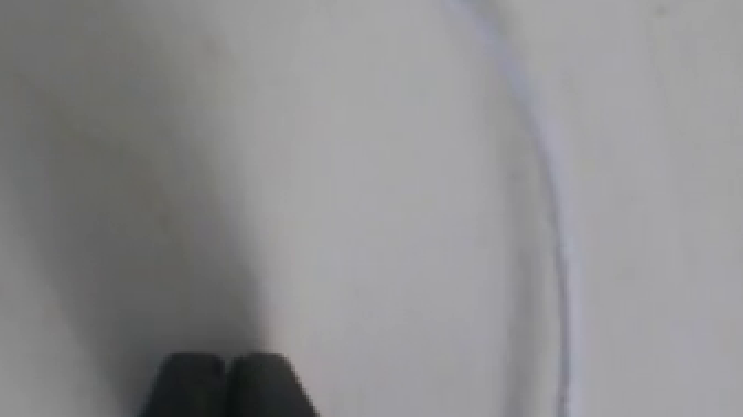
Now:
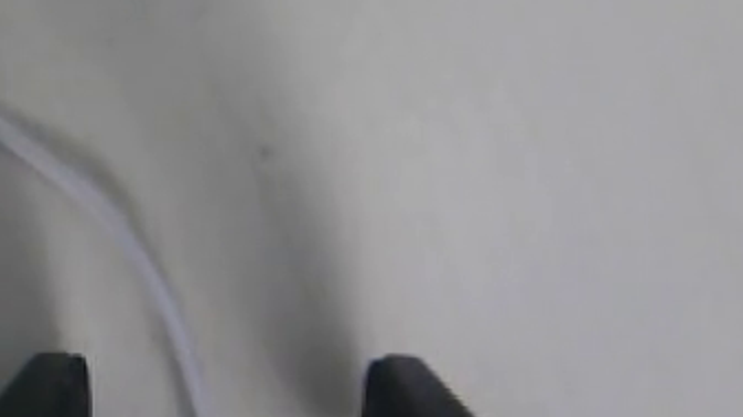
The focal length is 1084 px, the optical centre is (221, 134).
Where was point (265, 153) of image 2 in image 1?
[632, 16]
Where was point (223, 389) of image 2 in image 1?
[555, 243]
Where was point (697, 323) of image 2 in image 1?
out of view
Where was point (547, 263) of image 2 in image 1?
out of view
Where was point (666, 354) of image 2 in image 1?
out of view
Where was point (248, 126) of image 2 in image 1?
out of view
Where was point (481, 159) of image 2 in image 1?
out of view
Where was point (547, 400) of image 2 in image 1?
out of view
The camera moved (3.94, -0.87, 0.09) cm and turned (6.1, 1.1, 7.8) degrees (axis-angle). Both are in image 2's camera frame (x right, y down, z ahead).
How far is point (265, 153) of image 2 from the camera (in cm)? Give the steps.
Match in image 1: (632, 16)
Lens distortion: small
With the camera's turn undone = (632, 16) rotated by (-6.1, -1.1, -7.8) degrees = (593, 80)
Parallax in x = 593 - 265 = 328 px
Pixels from centre = 593 - 221 = 372 px
Depth = (focal length * move right - pixels from centre * move ahead) / parallax = (1084 * 3.94 - 372 * 0.09) / 328 = (4270.96 - 33.48) / 328 = 4237.48 / 328 = 12.9 cm
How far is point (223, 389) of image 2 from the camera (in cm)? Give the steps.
Match in image 1: (555, 243)
Lens distortion: small
With the camera's turn undone = (555, 243) rotated by (-6.1, -1.1, -7.8) degrees = (557, 314)
Parallax in x = 557 - 223 = 334 px
Pixels from centre = 557 - 221 = 336 px
Depth = (focal length * move right - pixels from centre * move ahead) / parallax = (1084 * 3.94 - 336 * 0.09) / 334 = (4270.96 - 30.24) / 334 = 4240.72 / 334 = 12.7 cm
